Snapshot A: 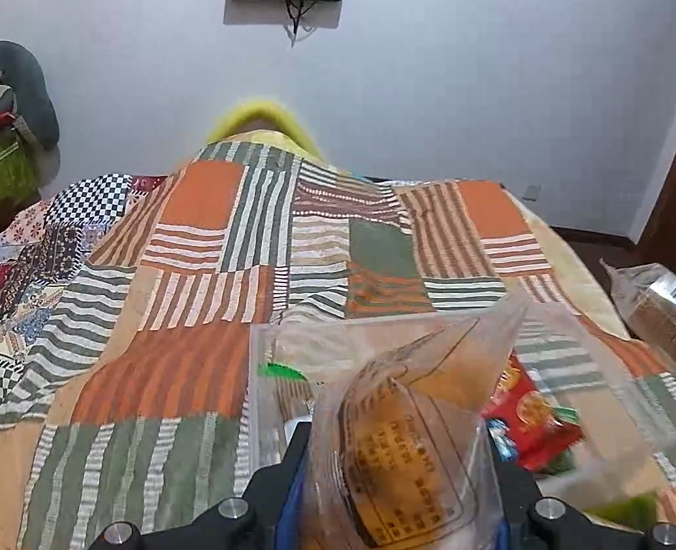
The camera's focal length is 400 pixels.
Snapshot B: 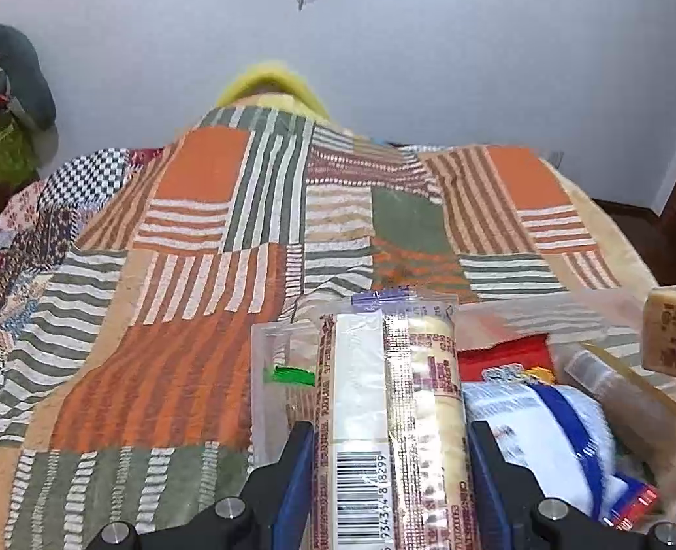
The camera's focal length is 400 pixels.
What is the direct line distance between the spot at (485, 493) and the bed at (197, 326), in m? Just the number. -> 0.329
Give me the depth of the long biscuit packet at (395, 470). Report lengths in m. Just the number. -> 0.090
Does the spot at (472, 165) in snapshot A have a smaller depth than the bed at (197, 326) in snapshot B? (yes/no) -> No
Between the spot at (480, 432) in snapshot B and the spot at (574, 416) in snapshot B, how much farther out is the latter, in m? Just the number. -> 0.033
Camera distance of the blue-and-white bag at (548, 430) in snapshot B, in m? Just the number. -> 0.125
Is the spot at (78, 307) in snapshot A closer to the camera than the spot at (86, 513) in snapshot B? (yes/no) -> No
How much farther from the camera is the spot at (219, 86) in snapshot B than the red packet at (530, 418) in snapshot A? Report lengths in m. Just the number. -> 1.072
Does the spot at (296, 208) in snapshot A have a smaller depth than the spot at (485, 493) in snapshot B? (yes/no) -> No
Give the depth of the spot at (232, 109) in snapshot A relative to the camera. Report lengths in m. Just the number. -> 1.404
